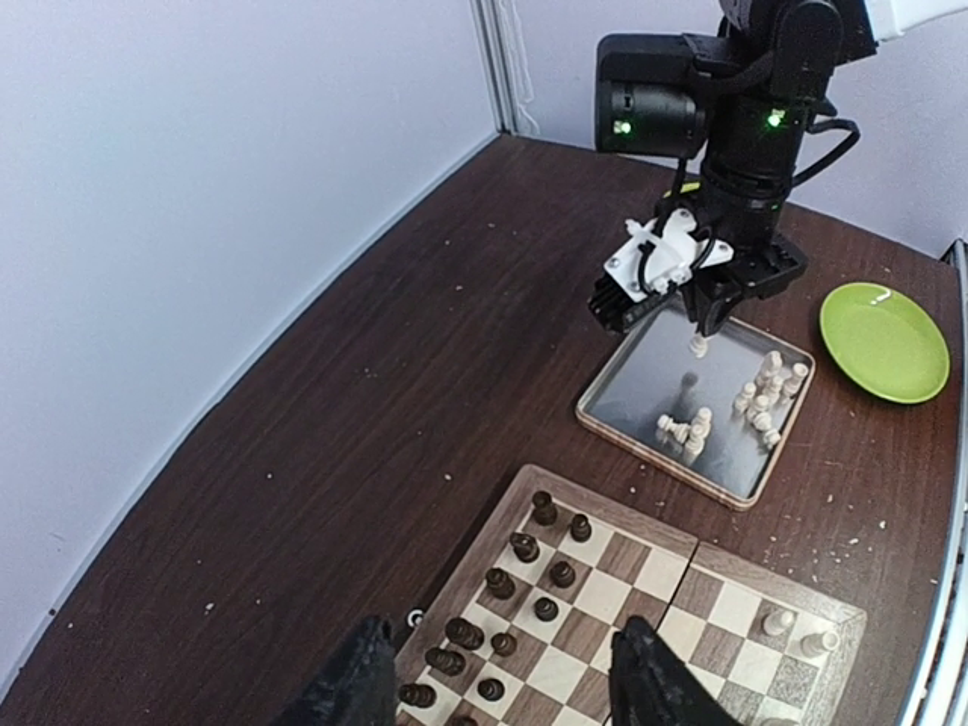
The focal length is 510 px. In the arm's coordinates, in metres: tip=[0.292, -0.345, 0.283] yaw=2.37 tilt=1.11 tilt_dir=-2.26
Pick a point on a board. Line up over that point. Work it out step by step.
Board: at (643, 567)
Where the gripper would land: (566, 697)
Error right in the picture: about 0.056 m
Error up in the picture: about 0.085 m
Picture right, in the arm's axes = (cos(yaw), sin(yaw)) = (cos(2.37), sin(2.37)) = (-0.717, 0.697)
Picture up, in the arm's axes = (-sin(yaw), cos(yaw)) = (-0.697, -0.717)
Move = error right * picture right + error up * picture up = 0.056 * (-0.717, 0.697) + 0.085 * (-0.697, -0.717) = (-0.099, -0.022) m
New position = tip + move = (0.292, -0.345) + (-0.099, -0.022) = (0.193, -0.367) m
Distance to move = sqrt((-0.099)^2 + (-0.022)^2) = 0.101 m
Lined up before moving (within 0.02 m)? 0.101 >= 0.02, so no
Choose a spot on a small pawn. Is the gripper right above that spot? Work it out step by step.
Small pawn: at (819, 643)
Where the gripper would land: (566, 697)
Error right in the picture: about 0.173 m
Error up in the picture: about 0.010 m
Picture right, in the arm's axes = (cos(yaw), sin(yaw)) = (cos(2.37), sin(2.37)) = (-0.717, 0.697)
Picture up, in the arm's axes = (-sin(yaw), cos(yaw)) = (-0.697, -0.717)
Move = error right * picture right + error up * picture up = 0.173 * (-0.717, 0.697) + 0.010 * (-0.697, -0.717) = (-0.131, 0.113) m
New position = tip + move = (0.292, -0.345) + (-0.131, 0.113) = (0.161, -0.232) m
Distance to move = sqrt((-0.131)^2 + 0.113^2) = 0.173 m
Lined up (within 0.02 m)? 0.173 >= 0.02, so no
